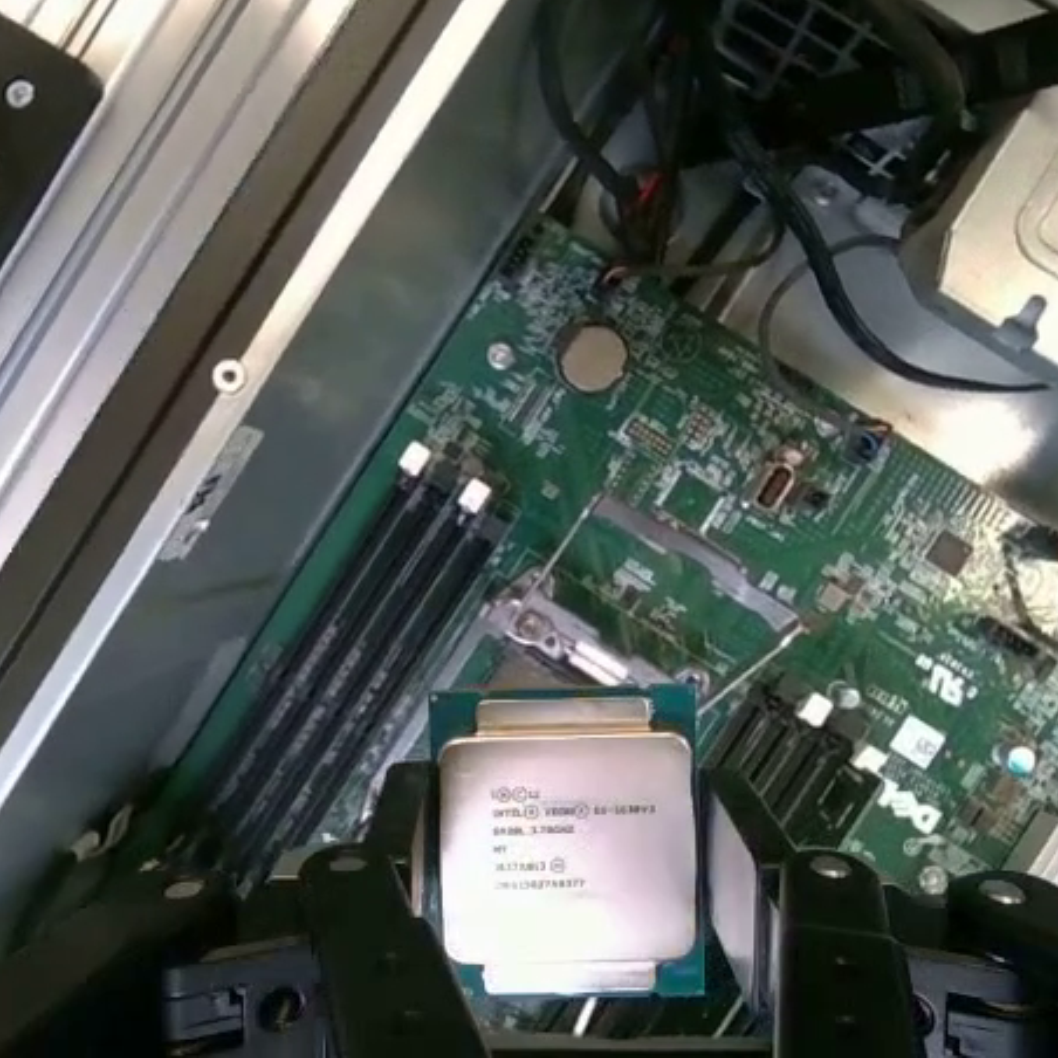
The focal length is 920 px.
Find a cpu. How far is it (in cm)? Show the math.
Pixel: (567, 834)
Endpoints: (552, 692), (560, 996)
Size in the image = sqrt((560 - 552)**2 + (996 - 692)**2) = 304 px
Actual size ~ 4.6 cm
Distance from the camera = focal length * actual size / size in the image = 920 * 4.6 / 304 = 13.9 cm
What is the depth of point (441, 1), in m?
0.132
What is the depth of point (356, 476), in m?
0.283
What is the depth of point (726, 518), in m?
0.281
